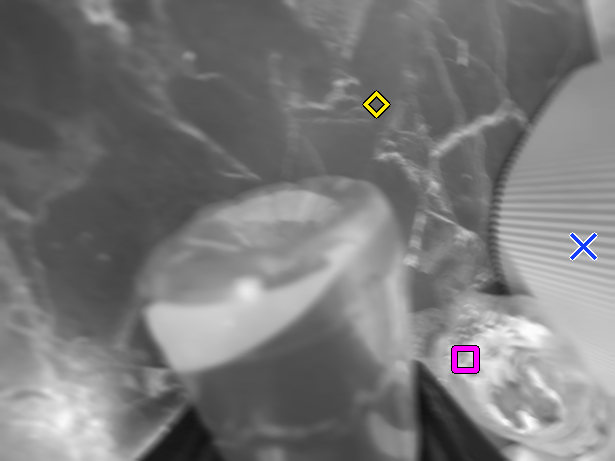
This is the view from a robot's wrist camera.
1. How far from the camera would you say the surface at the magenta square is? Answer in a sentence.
The surface at the magenta square sits about 12.6 cm away.
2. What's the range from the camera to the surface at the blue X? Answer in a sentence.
The surface at the blue X sits about 12.5 cm away.
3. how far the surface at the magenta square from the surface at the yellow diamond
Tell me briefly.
Somewhere around 12.5 cm.
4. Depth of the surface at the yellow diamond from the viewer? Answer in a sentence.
The camera is 11.8 cm from the surface at the yellow diamond.
